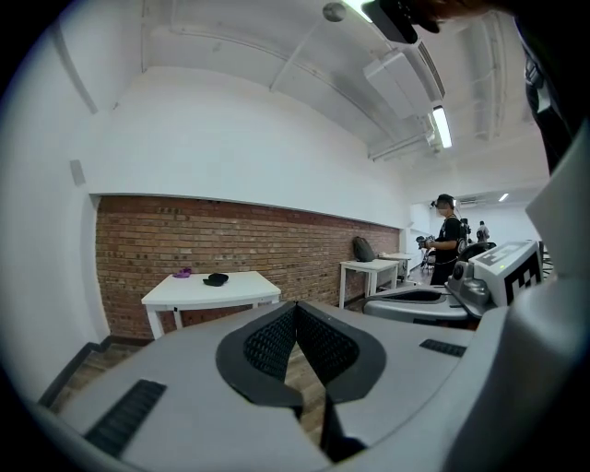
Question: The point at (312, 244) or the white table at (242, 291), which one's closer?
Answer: white table at (242, 291)

